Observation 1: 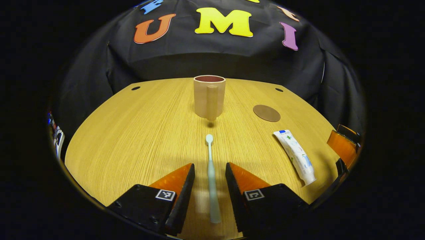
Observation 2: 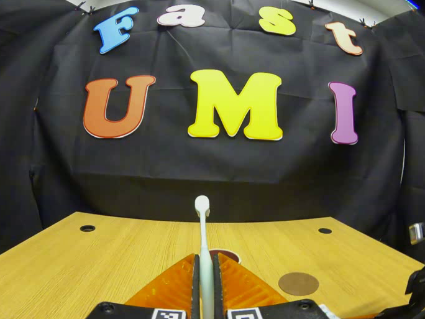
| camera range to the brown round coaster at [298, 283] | 31 cm |
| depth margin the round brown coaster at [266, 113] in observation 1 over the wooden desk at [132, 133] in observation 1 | 9 cm |
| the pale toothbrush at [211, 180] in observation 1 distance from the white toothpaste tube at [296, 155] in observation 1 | 16 cm |
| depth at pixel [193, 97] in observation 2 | 71 cm |
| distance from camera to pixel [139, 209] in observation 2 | 67 cm |
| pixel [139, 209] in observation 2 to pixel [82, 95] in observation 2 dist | 58 cm |
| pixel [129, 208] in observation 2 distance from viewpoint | 66 cm |
